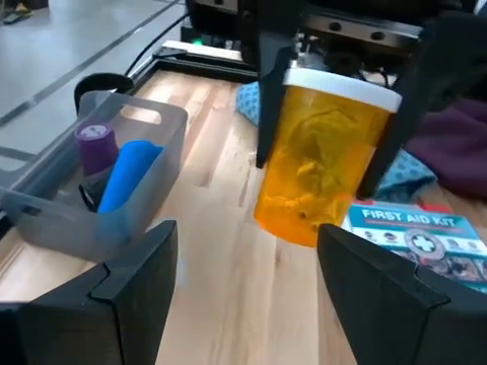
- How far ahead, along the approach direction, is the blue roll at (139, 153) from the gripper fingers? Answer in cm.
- 23.2 centimeters
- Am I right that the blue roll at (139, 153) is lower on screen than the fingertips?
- No
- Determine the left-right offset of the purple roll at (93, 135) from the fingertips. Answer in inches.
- 6.3 inches left
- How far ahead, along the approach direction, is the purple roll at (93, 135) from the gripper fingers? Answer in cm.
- 28.8 centimeters
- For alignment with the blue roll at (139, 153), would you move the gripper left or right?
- Left
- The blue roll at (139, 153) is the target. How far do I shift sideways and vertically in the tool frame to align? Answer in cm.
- 9.3 centimeters left, then 2.9 centimeters down
